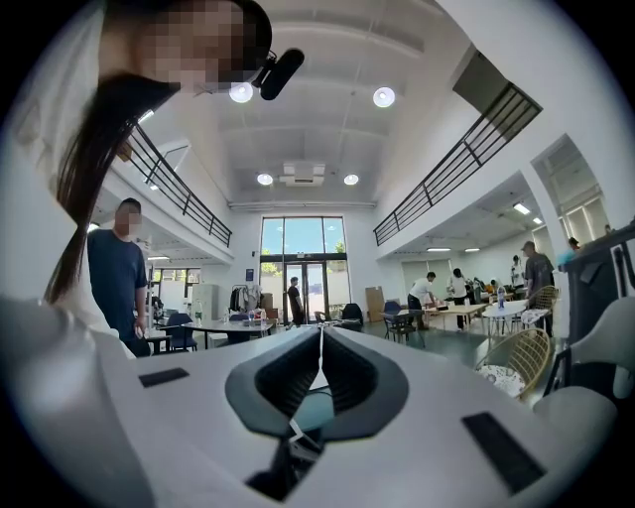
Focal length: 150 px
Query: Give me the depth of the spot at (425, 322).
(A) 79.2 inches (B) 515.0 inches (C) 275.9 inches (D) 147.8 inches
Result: (D)
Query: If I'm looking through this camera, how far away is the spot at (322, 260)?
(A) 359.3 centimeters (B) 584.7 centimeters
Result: (B)
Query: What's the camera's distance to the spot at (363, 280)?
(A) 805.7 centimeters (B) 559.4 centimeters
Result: (B)
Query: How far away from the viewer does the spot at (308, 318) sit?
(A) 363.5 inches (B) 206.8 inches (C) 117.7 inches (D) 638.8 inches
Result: (B)
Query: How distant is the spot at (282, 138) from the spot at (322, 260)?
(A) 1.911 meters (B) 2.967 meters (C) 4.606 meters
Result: (C)
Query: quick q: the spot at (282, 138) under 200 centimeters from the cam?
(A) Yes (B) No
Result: (B)
